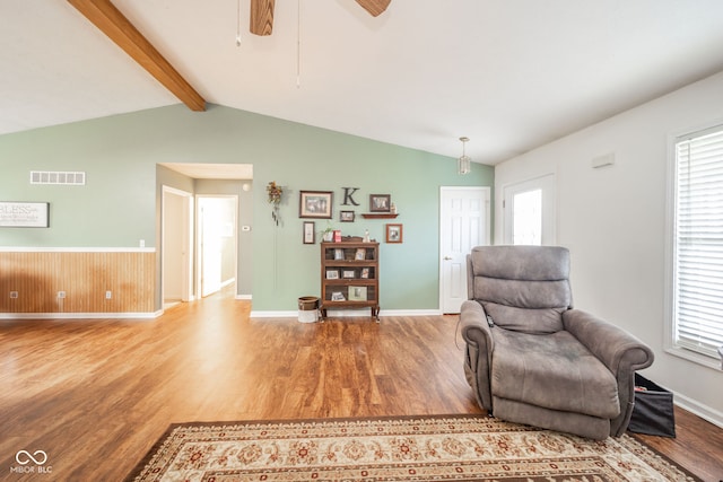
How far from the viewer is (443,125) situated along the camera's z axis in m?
3.45

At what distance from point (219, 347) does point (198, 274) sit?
287 centimetres

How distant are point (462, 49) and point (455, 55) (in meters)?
0.10

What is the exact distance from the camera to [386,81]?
2.75 meters

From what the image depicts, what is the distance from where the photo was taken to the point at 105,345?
310 centimetres

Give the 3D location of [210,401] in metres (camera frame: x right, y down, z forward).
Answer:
(-1.09, 1.16, 2.09)

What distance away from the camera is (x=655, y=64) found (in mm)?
1892

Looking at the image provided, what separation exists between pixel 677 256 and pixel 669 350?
700 mm

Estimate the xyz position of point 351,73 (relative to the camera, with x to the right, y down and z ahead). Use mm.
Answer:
(-91, -1587, 2740)

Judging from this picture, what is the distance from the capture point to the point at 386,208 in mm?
4363

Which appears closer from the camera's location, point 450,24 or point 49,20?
point 450,24

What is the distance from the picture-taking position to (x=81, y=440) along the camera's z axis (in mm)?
1670

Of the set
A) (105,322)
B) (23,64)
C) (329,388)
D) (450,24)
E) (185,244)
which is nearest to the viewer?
(450,24)

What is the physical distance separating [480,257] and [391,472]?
1.73m

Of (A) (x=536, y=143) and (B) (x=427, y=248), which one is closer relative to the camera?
(A) (x=536, y=143)

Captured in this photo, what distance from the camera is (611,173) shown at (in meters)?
2.63

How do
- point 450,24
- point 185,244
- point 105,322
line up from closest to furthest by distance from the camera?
point 450,24 → point 105,322 → point 185,244

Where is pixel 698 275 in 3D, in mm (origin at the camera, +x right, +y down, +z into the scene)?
(2348, 244, 2010)

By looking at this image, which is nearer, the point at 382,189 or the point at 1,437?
the point at 1,437

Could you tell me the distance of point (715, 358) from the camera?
6.17ft

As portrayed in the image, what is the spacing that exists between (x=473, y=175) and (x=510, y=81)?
87.8 inches

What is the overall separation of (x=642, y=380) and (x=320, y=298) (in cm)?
341

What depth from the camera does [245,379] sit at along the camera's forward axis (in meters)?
2.41
